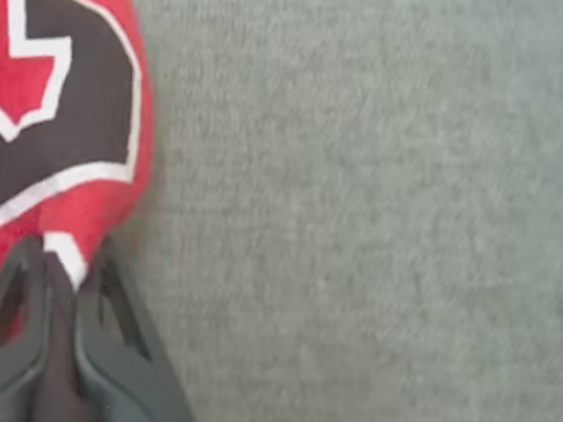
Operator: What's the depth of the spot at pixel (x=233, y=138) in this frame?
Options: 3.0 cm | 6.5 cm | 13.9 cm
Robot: 13.9 cm
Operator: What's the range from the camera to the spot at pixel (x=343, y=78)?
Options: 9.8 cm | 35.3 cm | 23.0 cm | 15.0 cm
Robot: 15.0 cm
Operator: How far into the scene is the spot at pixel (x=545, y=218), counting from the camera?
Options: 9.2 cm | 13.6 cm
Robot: 13.6 cm
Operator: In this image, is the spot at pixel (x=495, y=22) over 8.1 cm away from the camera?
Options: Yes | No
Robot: Yes
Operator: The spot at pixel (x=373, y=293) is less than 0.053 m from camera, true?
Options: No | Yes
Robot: No
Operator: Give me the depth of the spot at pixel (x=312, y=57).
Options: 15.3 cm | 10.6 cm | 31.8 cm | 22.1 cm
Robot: 15.3 cm
